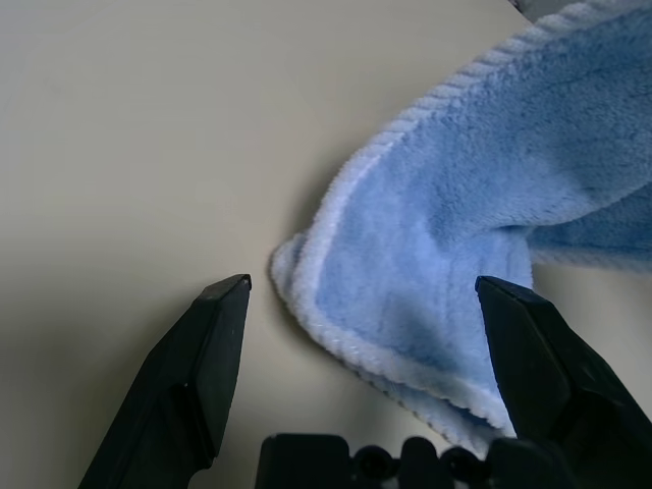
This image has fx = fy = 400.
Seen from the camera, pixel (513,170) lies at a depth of 17.0 centimeters.
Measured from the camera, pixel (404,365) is 14.8 centimeters away.
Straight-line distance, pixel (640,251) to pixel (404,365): 11.4 centimeters.
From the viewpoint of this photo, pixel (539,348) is 8.4 centimeters away.
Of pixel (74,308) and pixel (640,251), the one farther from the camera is pixel (640,251).
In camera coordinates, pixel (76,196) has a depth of 13.0 centimeters.
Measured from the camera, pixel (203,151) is 16.5 centimeters away.
